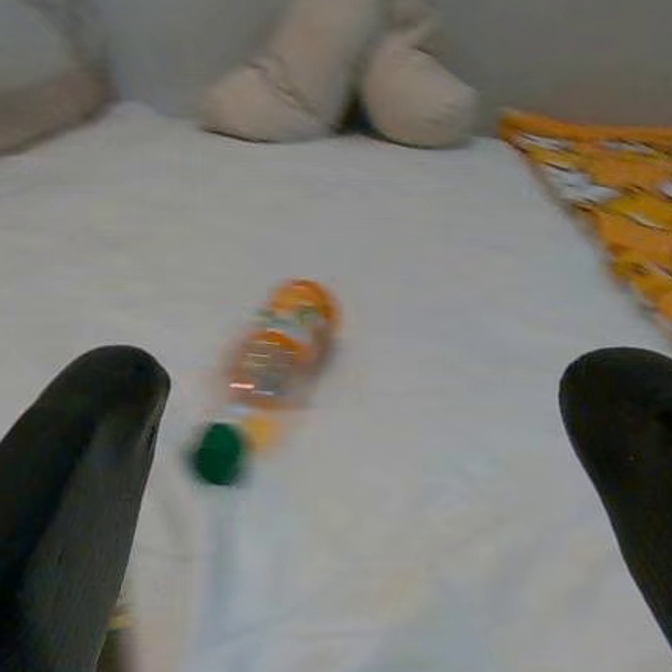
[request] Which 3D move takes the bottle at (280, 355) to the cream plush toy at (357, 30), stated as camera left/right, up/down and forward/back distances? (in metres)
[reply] right 0.090, up 0.497 and forward 0.623
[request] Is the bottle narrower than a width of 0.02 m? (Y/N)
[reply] N
